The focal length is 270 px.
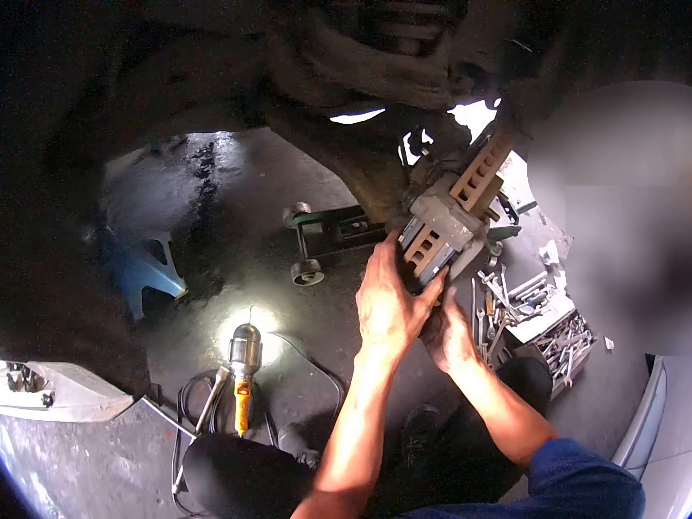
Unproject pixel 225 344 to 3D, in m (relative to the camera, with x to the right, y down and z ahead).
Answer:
(-0.344, 0.236, 0.674)

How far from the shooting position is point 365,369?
0.302 meters

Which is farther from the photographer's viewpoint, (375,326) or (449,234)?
(375,326)

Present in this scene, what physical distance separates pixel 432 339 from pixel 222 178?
3.095ft

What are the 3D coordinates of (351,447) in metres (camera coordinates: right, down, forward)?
(0.003, 0.244, 0.285)

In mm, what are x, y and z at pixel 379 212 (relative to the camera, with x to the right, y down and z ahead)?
(63, -88, 493)

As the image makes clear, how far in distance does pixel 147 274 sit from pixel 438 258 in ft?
2.472

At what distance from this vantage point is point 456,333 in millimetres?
327

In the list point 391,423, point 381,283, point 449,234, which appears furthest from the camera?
point 391,423

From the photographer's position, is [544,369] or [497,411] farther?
[544,369]

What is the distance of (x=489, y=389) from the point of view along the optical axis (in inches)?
12.32

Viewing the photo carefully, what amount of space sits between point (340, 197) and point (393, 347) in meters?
0.759

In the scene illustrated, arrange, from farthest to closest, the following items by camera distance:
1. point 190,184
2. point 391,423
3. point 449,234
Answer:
point 190,184
point 391,423
point 449,234

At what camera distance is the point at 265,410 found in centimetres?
60.3

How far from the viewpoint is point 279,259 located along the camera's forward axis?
813 mm

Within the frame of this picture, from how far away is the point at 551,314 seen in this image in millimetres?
834

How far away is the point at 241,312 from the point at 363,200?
0.487 m

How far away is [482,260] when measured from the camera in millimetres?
911

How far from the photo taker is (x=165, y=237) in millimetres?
747

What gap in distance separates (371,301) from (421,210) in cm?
11.5

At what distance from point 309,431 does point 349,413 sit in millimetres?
410

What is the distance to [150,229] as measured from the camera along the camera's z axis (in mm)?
722
